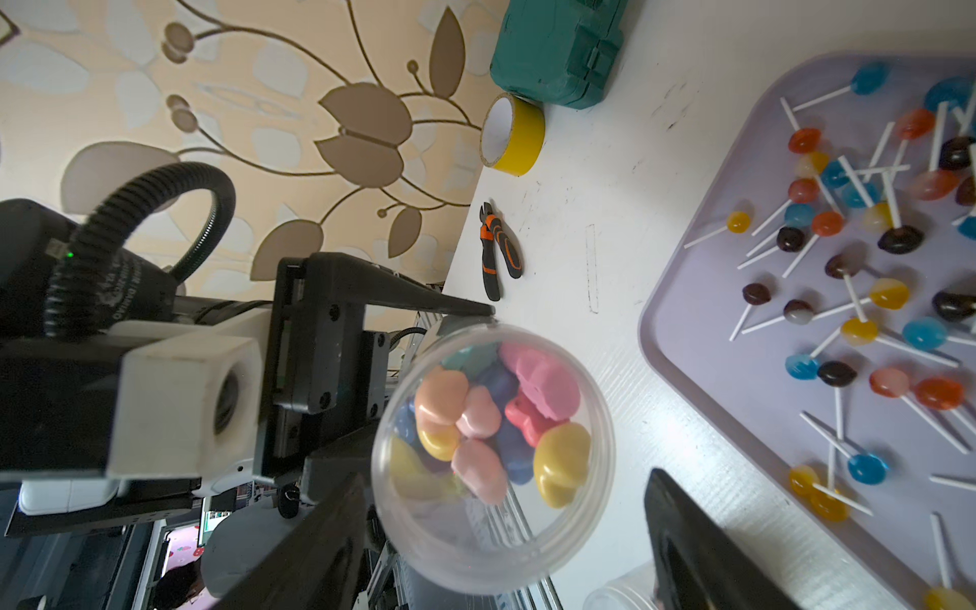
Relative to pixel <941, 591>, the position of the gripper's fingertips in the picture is higher.
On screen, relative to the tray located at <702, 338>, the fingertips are lower.
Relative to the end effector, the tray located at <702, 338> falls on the right.
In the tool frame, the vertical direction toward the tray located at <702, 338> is down.
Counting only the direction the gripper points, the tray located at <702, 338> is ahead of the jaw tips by 15.9 cm.
